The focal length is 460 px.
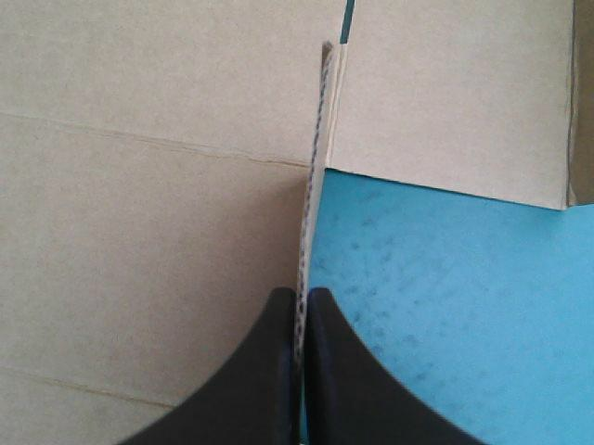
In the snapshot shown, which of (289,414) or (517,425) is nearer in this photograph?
(289,414)

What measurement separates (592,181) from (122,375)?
200 millimetres

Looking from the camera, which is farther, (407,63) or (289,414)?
(407,63)

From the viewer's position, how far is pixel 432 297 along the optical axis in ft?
0.602

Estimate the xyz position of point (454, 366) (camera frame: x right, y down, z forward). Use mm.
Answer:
(61, 64, 177)

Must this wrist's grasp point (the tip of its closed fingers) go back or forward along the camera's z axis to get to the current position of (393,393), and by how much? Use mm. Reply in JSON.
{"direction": "back", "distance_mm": 49}

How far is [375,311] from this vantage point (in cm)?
18.2

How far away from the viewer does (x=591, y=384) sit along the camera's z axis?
17.7 centimetres

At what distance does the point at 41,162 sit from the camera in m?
0.196

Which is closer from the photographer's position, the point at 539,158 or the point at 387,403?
the point at 387,403

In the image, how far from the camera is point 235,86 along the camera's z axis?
0.206 m

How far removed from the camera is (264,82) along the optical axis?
20.7cm

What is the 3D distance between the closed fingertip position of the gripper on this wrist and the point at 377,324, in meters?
0.068

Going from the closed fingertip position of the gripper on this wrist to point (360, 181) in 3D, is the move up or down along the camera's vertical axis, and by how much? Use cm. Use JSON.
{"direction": "up", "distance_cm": 4.1}

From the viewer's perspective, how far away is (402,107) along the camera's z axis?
0.670ft

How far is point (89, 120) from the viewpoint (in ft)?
0.659

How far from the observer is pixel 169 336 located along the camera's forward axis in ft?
0.583

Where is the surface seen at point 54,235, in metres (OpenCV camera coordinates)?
(-0.098, 0.014, 0.187)

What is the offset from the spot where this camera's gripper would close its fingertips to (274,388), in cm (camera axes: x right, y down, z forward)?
(-0.5, -0.2, -4.8)

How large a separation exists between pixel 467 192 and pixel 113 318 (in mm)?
152

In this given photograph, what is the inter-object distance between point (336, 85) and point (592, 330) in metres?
0.145

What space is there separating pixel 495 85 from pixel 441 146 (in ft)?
0.128

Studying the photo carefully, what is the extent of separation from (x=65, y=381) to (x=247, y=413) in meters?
0.138

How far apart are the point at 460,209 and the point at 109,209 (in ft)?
0.481

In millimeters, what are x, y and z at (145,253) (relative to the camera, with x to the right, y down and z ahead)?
(-61, 21, 186)
